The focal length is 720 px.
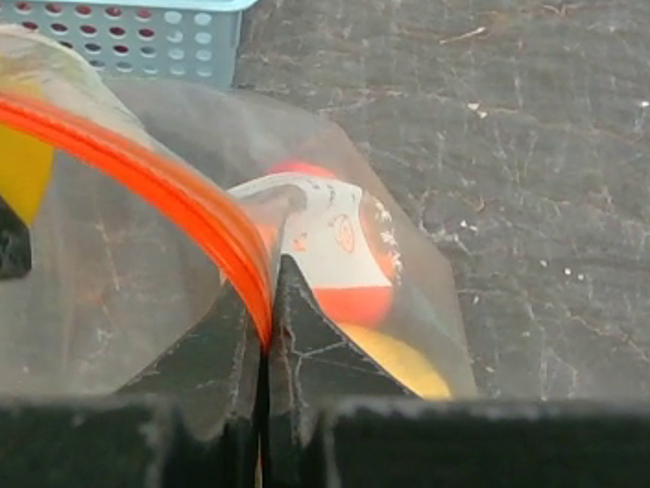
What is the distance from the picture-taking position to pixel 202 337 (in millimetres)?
101

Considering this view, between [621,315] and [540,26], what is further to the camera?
[540,26]

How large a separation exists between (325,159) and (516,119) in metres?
0.12

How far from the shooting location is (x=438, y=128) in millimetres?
425

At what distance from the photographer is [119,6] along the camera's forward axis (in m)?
0.33

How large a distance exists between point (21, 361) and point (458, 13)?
33.2 centimetres

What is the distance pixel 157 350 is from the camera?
35.3 centimetres

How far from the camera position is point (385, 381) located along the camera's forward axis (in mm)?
87

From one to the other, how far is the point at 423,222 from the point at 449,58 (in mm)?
116

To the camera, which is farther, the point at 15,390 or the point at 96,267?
the point at 96,267

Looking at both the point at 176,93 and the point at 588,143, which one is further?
the point at 588,143

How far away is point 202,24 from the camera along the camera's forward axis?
34.5cm

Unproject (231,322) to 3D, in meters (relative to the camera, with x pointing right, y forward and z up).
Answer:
(-0.014, 0.107, -0.011)

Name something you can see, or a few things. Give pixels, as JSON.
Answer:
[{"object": "orange zipper", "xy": [109, 158]}]

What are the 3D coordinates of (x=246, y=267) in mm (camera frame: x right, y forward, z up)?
(-14, 127, -4)

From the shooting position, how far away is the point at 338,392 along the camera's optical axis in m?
0.08

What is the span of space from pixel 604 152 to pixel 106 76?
29.3 centimetres

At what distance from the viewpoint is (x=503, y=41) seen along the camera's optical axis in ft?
1.50
